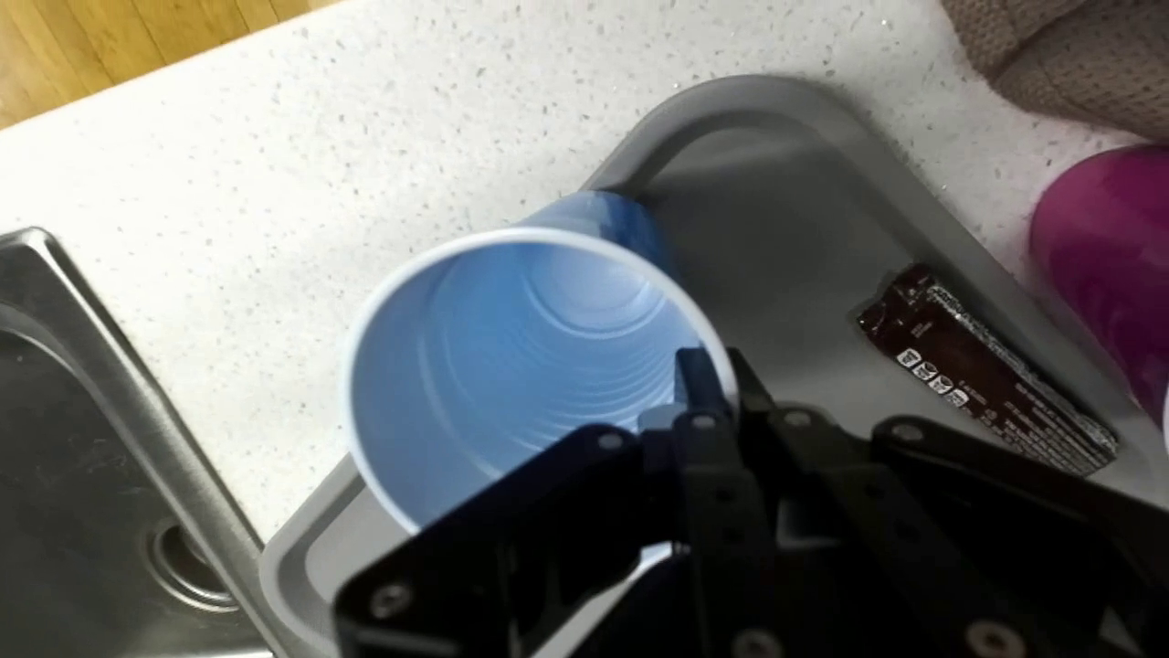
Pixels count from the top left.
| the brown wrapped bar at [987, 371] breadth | 3.1 centimetres. |
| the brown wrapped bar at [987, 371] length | 11.8 centimetres. |
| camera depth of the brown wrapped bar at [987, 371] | 26.4 centimetres. |
